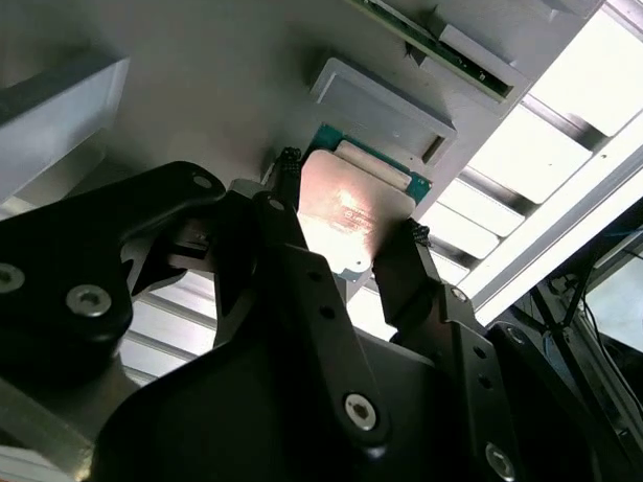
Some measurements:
Along the camera's viewing axis, the point at [367, 154] is 137 mm out.
Depth-wise, of the point at [492, 28] and the point at [635, 299], the nearer is the point at [492, 28].
A straight line from the point at [492, 28] to the point at [635, 299] would be 1341 mm long.
The point at [293, 108] lies at roughly 168 mm from the camera.
The picture puts the point at [212, 97] at a depth of 167 mm.
The z-distance from the camera to the point at [93, 67] is 146 mm.
Along the camera's viewing axis, the point at [472, 326] is 108 mm out.
The point at [212, 97] lies at a distance from the point at [93, 67] of about 43 mm.
